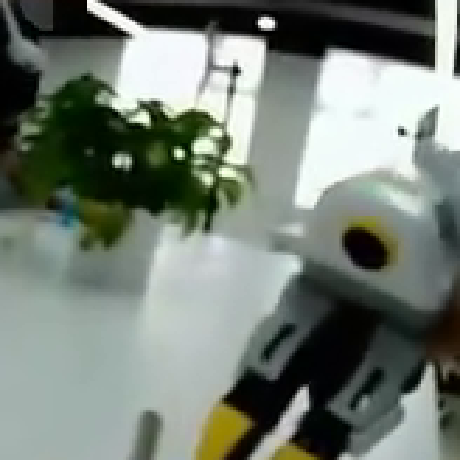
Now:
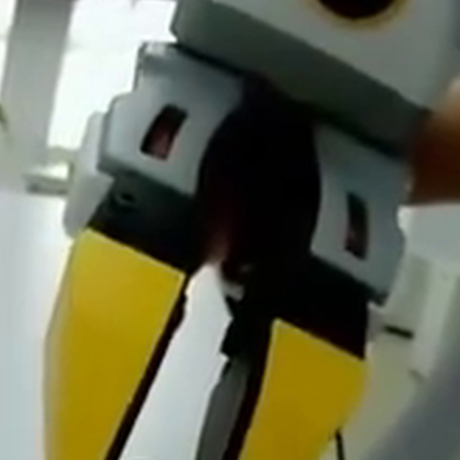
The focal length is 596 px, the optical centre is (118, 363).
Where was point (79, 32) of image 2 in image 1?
[326, 94]
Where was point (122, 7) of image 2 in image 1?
[366, 71]
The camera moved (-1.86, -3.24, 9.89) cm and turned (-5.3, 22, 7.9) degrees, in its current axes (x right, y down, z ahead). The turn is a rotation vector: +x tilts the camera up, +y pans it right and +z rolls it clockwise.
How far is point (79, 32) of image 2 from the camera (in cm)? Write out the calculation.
Match in image 1: (326, 94)
Lens distortion: too large to triangulate
Estimated depth ≈ 448.9 cm
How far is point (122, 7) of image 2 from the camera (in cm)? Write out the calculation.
Match in image 1: (366, 71)
Lens distortion: too large to triangulate
Estimated depth ≈ 442.6 cm
